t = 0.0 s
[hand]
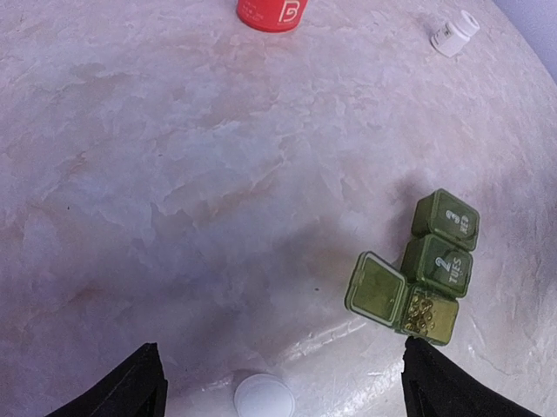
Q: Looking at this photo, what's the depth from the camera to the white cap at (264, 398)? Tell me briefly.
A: Roughly 0.137 meters.
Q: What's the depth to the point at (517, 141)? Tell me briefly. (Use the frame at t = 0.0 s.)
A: About 0.253 meters.
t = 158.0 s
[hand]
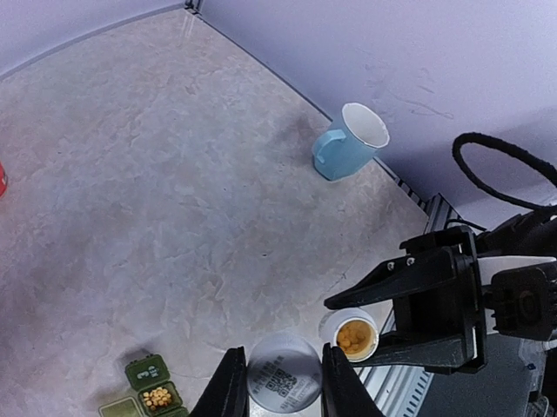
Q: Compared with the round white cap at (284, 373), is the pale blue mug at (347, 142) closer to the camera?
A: No
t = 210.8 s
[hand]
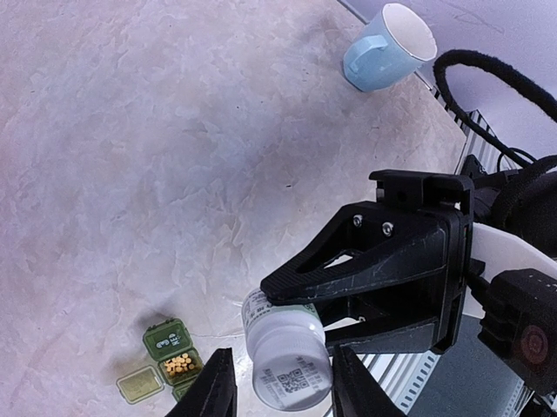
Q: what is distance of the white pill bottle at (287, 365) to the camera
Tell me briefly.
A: The depth is 0.084 meters.
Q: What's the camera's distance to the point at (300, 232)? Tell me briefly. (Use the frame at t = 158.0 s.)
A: 0.425 meters from the camera.
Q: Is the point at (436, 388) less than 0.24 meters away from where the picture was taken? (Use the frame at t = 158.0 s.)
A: No
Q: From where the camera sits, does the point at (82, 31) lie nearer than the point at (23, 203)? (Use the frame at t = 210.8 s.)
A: No
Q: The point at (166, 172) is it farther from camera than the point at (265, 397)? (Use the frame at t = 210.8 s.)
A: Yes
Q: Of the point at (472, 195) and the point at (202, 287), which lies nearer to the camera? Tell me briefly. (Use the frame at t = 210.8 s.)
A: That would be the point at (472, 195).
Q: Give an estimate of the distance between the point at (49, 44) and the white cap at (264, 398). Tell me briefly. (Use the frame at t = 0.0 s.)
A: Around 0.282 meters, point to point.
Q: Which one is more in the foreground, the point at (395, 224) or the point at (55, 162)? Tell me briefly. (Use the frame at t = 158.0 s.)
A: The point at (55, 162) is the nearer one.
